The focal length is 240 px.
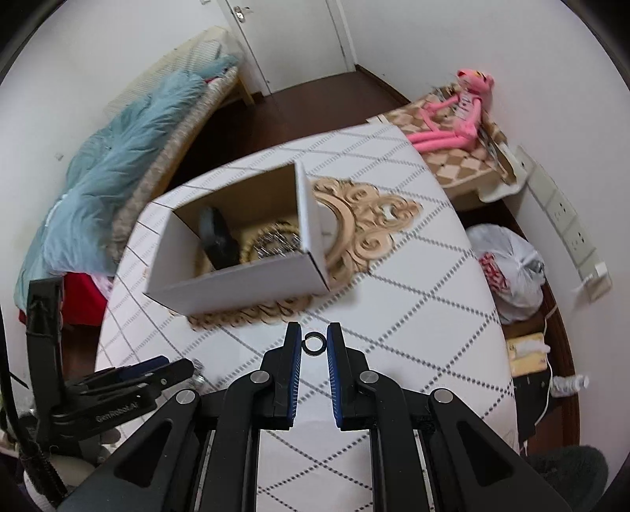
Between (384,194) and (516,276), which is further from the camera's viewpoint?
(516,276)

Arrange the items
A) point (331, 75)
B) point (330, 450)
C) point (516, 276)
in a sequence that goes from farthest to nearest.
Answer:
point (331, 75)
point (516, 276)
point (330, 450)

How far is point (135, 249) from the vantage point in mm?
387

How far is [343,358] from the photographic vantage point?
3.56 inches

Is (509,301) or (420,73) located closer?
(509,301)

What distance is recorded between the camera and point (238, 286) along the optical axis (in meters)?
0.208

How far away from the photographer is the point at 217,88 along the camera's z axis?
3.729 ft

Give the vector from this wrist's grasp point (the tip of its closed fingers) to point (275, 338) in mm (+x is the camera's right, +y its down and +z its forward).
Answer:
(-37, 30, 94)

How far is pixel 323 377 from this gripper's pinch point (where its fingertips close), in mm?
85

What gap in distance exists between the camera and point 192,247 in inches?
11.81

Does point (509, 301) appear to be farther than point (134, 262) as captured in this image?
Yes

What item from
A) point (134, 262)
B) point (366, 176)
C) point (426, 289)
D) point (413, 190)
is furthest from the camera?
point (134, 262)

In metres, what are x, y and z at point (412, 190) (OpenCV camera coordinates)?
(0.119, -0.093, 0.264)

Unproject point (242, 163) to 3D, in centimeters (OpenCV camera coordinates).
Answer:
(-12.9, -19.2, 40.4)

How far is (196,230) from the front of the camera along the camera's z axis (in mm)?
303

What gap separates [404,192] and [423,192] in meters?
0.024

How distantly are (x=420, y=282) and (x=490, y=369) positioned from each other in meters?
0.105

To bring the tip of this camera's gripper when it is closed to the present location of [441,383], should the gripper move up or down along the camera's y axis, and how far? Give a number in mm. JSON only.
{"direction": "down", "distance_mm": 57}

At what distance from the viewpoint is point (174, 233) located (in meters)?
0.268

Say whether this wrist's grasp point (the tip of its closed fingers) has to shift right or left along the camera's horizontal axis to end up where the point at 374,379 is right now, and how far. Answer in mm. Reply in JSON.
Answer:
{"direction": "right", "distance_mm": 20}

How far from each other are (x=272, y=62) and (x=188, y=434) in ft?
8.299

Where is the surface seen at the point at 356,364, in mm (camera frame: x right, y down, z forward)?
(17, 37, 89)

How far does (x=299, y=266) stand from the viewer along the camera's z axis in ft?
0.617

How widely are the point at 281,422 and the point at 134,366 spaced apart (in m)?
0.216

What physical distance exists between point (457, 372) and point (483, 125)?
74.8 centimetres

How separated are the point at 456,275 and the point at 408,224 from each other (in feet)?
0.253

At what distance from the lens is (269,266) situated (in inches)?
7.26
